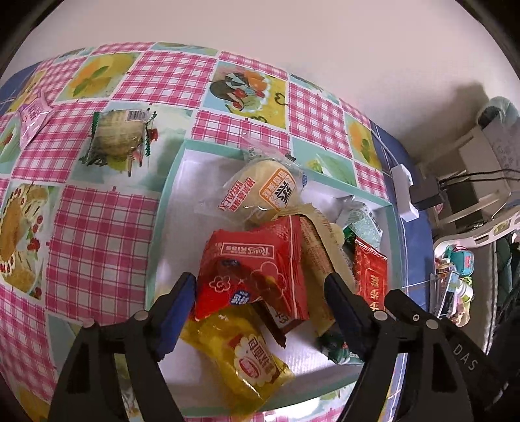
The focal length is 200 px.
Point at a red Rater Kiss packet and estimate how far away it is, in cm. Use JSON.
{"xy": [244, 267], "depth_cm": 9.8}
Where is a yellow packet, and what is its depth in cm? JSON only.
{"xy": [228, 336], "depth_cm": 11.0}
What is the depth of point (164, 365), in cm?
11.8
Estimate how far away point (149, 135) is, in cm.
17.3
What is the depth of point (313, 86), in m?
0.300
